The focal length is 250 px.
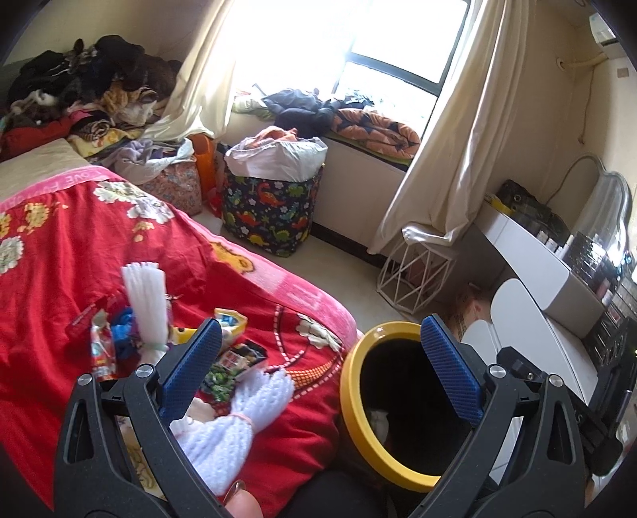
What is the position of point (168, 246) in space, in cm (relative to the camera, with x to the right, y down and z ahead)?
(-22.8, -1.2, 32.3)

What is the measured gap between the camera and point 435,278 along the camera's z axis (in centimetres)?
123.5

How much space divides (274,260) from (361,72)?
1.779 m

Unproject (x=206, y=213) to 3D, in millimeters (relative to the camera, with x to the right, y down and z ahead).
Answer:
(-725, -263, 1465)

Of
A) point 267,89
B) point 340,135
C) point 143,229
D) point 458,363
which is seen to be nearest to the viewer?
point 458,363

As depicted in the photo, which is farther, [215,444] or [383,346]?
[383,346]

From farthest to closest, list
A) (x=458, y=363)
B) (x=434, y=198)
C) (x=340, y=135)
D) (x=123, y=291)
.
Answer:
(x=340, y=135), (x=434, y=198), (x=123, y=291), (x=458, y=363)

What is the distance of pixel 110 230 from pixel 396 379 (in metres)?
0.576

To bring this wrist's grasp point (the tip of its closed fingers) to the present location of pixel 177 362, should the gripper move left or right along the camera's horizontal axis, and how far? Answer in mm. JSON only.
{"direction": "left", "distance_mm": 51}

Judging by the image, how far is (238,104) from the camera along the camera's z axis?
1415mm

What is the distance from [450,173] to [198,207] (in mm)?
1480

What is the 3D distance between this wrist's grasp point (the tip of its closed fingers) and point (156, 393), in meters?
0.091

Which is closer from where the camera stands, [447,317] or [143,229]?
[143,229]

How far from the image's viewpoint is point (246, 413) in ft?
0.545

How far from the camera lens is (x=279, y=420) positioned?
8.00 inches

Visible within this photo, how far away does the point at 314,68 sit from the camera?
1.710 m

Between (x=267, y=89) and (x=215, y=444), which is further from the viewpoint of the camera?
(x=267, y=89)

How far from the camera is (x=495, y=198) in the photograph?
105.7 cm

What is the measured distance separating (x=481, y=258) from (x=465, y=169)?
600 mm

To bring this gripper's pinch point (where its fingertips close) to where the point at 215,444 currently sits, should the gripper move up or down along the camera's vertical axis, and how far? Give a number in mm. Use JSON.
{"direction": "down", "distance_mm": 99}

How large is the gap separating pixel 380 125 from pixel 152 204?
1301mm

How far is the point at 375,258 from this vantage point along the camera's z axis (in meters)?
1.571

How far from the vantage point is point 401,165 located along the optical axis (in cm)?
131.1

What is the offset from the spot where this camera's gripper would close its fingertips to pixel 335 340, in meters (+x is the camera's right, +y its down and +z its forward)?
(0.025, 0.091, 0.209)

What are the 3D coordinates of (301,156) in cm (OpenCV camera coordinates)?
(-7.8, -45.8, 109.2)

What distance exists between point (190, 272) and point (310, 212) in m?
1.076

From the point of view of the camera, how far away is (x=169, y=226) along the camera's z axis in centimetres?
36.9
